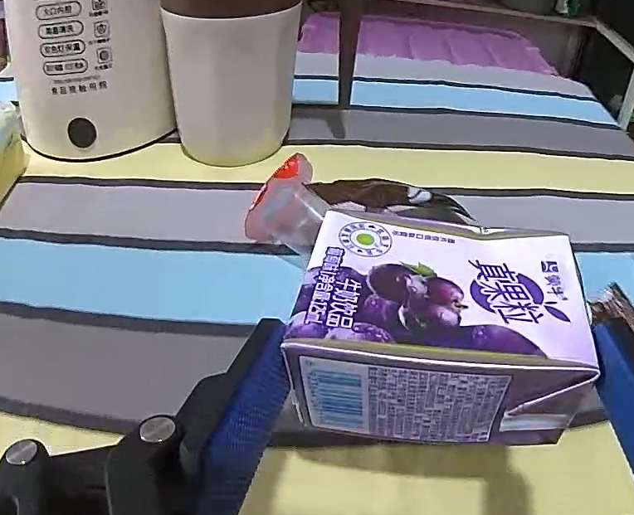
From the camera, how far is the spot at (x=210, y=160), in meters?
0.307
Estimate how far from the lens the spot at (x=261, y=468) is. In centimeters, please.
17.2
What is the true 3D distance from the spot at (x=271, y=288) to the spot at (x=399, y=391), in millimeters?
132
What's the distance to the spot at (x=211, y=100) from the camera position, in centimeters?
27.6
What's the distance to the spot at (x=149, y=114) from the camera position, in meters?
0.312
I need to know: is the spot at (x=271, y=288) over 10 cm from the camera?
yes
